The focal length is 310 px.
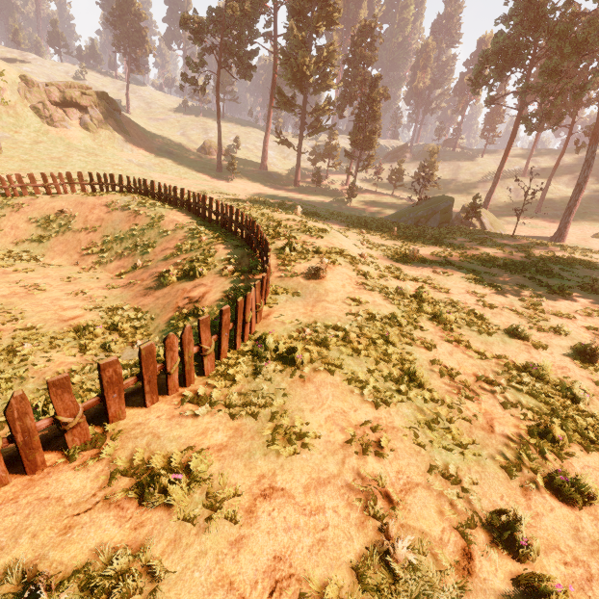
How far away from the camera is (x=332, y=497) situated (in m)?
4.35

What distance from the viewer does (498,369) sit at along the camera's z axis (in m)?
8.18

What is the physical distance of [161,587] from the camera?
3.12 meters

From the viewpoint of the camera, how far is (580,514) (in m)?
4.63

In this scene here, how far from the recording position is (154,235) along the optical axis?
16005 mm

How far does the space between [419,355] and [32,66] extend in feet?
354

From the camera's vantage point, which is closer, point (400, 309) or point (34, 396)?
point (34, 396)

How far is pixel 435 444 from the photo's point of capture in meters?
5.53

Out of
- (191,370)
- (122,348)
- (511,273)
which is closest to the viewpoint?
(191,370)

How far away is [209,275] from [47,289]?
21.7 ft

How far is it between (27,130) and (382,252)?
4753cm

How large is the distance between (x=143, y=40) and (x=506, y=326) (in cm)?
8901

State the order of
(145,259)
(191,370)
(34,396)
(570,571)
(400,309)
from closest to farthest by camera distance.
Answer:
(570,571), (191,370), (34,396), (400,309), (145,259)

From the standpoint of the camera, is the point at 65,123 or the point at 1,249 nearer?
the point at 1,249

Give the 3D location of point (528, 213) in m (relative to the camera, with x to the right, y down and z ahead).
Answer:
(33.44, -12.63, 45.05)

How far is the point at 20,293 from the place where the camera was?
11.8 meters

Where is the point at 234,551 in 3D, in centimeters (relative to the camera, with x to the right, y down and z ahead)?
(-75, 289, 356)

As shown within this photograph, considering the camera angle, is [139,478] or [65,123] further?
[65,123]

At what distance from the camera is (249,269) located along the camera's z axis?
12123 millimetres

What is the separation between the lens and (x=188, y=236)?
15334 mm

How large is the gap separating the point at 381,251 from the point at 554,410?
13542mm

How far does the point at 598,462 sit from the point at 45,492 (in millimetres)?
8873

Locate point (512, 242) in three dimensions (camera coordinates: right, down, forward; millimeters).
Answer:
(19141, -5161, 27667)
